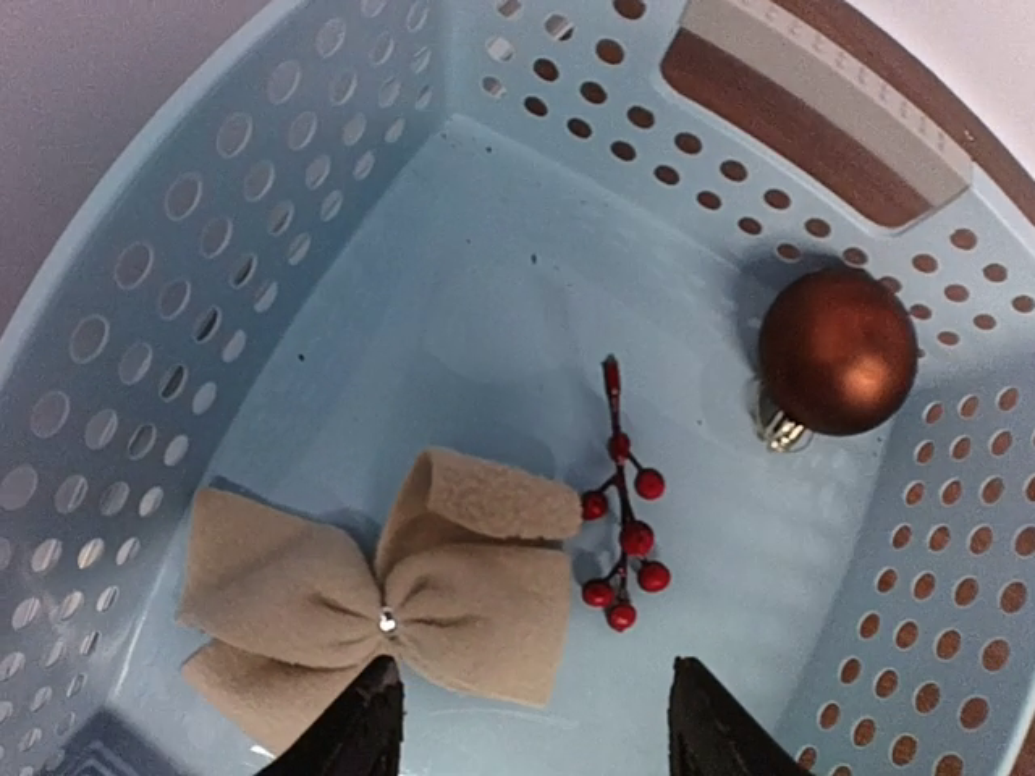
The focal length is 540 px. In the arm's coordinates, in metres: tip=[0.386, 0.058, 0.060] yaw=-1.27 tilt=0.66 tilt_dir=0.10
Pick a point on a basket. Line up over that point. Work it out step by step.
Basket: at (146, 324)
Where the gripper would land: (516, 648)
Gap right in the image ≈ -0.077 m
Gap up in the image ≈ 0.064 m
Image right, in the arm's axes = (cos(yaw), sin(yaw)) = (cos(-1.27), sin(-1.27)) = (0.296, -0.955)
Image up, in the arm's axes = (-sin(yaw), cos(yaw)) = (0.955, 0.296)
Move = gap right * image right + gap up * image up = -0.077 * (0.296, -0.955) + 0.064 * (0.955, 0.296) = (0.038, 0.092) m
Goal = tip + move = (0.386, 0.058) + (0.038, 0.092) = (0.424, 0.150) m
Distance to move = sqrt(0.038^2 + 0.092^2) = 0.100 m
Lined up before the move (within 0.02 m)? 0.100 >= 0.02, so no
